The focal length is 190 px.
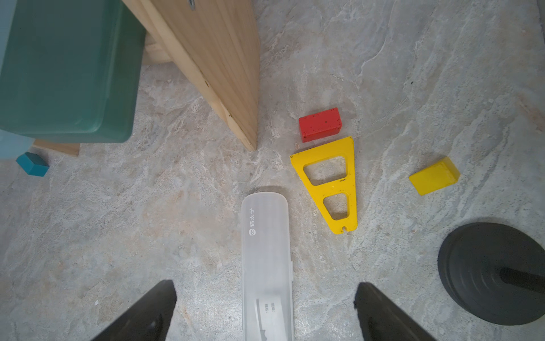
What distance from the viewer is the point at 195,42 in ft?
0.450

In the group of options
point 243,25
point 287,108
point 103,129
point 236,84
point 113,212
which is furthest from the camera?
point 113,212

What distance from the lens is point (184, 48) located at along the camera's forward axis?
12.5 centimetres

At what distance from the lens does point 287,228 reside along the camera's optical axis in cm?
29.2

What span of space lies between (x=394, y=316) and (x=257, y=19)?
44.9 cm

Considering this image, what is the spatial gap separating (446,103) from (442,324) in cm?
28.5

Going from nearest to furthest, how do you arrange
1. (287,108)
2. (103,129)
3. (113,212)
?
(103,129)
(287,108)
(113,212)

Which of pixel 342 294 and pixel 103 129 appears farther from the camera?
pixel 342 294

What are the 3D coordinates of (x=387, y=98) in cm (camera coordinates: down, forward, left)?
(-12.0, 29.9, -19.4)

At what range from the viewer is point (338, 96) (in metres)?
0.315

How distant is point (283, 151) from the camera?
1.050 ft

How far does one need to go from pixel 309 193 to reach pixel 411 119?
7.27 inches

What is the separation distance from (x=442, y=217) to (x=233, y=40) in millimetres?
346

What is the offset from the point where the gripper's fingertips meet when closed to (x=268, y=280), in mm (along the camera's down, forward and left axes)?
(83, 181, -7)

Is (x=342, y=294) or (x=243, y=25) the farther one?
(x=342, y=294)

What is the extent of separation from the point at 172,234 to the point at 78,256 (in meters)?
0.210

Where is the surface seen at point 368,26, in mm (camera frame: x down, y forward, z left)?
(-241, 320, -176)

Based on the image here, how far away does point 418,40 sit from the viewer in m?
0.302

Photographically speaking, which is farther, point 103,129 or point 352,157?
point 352,157

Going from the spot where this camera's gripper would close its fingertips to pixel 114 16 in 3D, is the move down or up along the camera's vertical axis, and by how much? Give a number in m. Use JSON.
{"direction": "up", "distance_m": 0.132}

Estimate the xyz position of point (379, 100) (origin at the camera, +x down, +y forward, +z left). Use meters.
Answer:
(-0.118, 0.301, -0.183)

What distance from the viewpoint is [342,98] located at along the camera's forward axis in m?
0.313

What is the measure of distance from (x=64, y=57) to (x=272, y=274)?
0.928 ft

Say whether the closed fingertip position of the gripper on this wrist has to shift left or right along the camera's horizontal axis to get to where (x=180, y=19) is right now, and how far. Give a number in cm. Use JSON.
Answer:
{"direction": "left", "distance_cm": 5.3}

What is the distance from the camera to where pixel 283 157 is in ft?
1.046

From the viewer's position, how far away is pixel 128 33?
10.3cm

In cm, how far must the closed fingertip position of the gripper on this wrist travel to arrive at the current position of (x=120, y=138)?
10.9
